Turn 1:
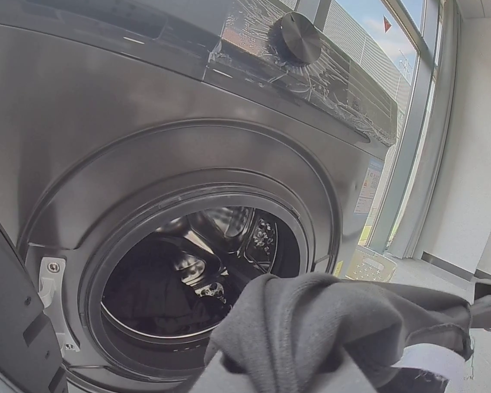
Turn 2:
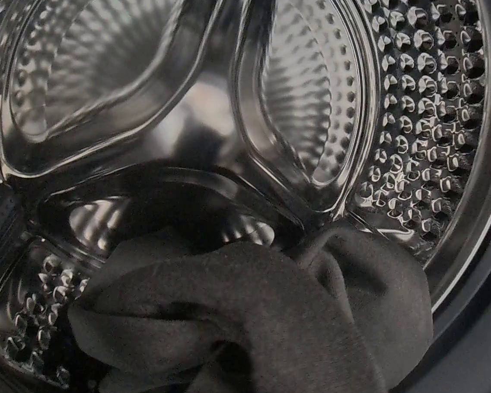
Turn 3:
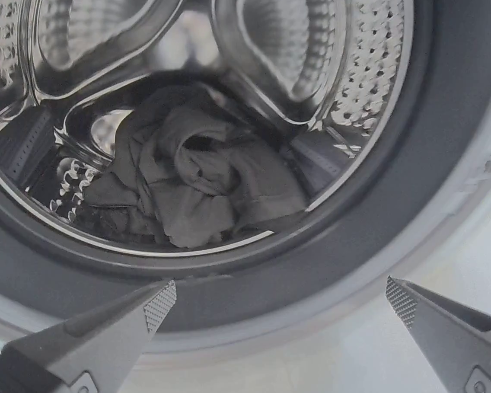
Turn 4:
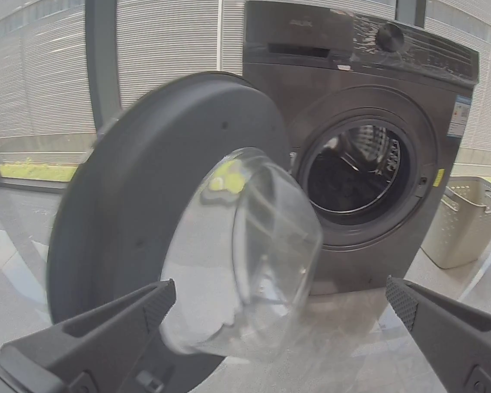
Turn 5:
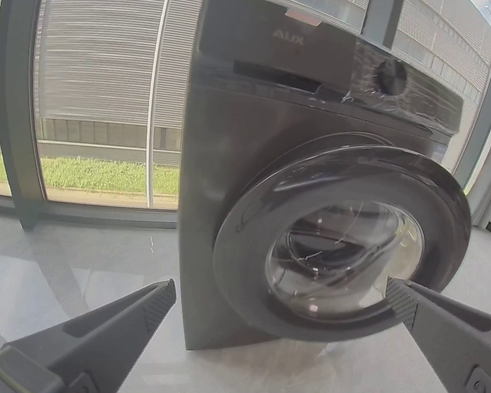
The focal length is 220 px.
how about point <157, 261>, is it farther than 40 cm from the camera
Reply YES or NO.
YES

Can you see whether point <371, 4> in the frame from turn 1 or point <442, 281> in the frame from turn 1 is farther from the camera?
Point <442, 281> in the frame from turn 1

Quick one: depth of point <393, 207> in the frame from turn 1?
178.0 cm

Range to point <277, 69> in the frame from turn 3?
31.6 cm

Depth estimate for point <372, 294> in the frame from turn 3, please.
18.8 cm

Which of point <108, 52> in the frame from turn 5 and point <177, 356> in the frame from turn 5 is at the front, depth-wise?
Point <177, 356> in the frame from turn 5

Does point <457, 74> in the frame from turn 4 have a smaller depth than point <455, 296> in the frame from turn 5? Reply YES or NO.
YES

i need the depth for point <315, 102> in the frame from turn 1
23.7 cm

